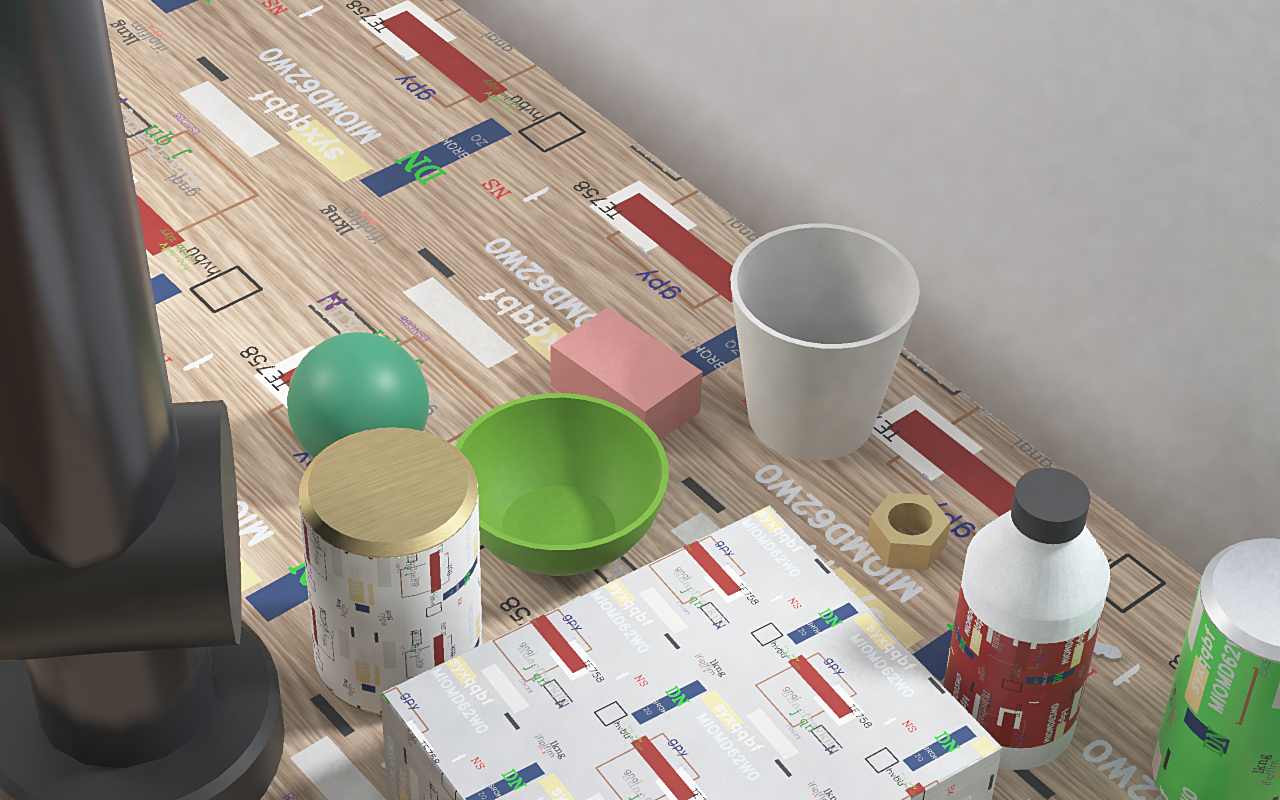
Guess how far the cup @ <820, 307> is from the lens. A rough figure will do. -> 121cm.
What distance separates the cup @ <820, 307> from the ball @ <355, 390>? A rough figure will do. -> 24cm.
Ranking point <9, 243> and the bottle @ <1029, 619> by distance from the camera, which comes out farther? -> The bottle @ <1029, 619>.
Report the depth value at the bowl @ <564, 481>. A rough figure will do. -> 117cm.
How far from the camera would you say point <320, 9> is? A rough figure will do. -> 145cm.
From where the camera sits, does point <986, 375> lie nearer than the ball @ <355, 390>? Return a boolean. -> False
